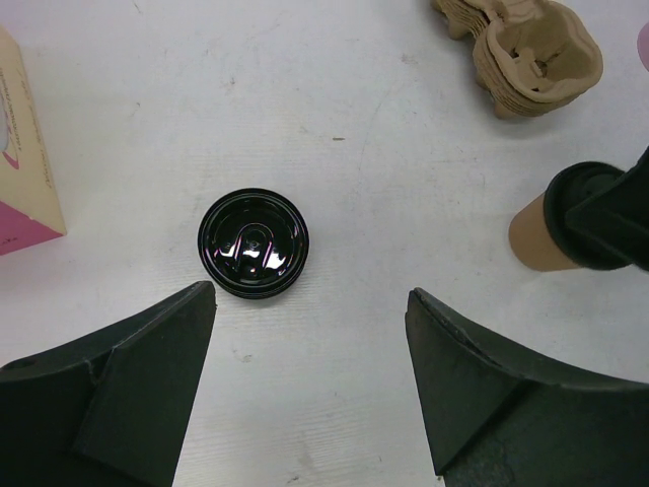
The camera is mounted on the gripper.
From which side of the photo should a sideways-moving cover start so that the brown cup stays visible longer than the black lid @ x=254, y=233, left or right?
Answer:
left
If arms enter from the left and right edges of the photo and the nearer arm always does the grasp, should the left arm take the brown cup?
Answer:
no
If the gripper moved sideways into the black lid, which side of the gripper, right or left, would trail behind the contact, as the camera sees it?
Answer:
right
